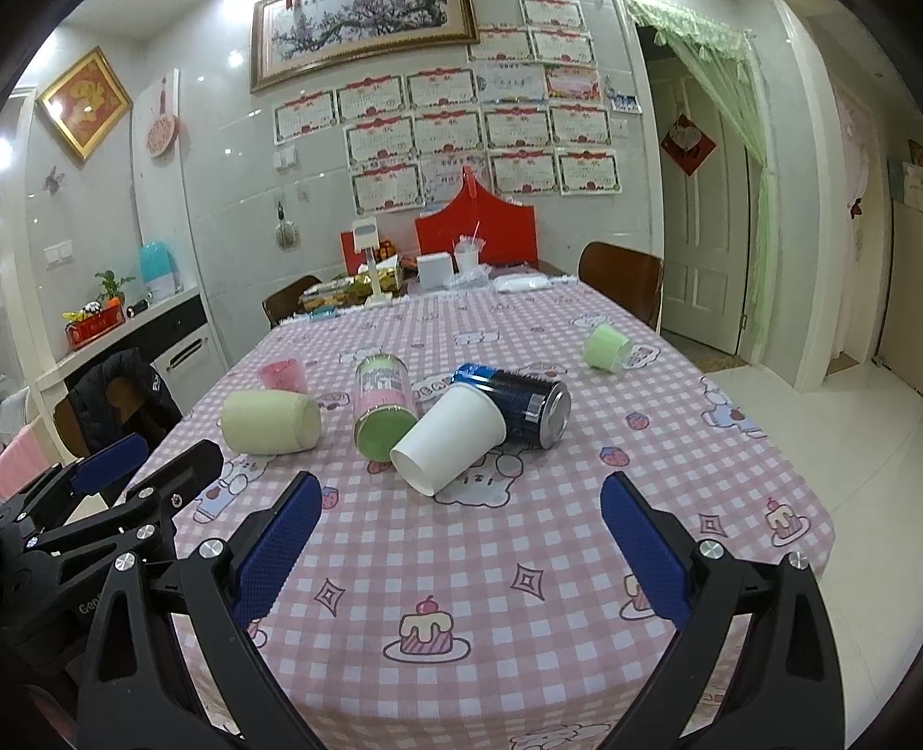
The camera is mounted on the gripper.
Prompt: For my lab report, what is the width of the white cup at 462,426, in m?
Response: 0.058 meters

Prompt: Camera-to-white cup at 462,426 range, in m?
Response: 0.301 meters

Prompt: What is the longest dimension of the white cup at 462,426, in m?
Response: 0.103 meters

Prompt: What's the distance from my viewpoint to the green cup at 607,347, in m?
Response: 0.427 meters

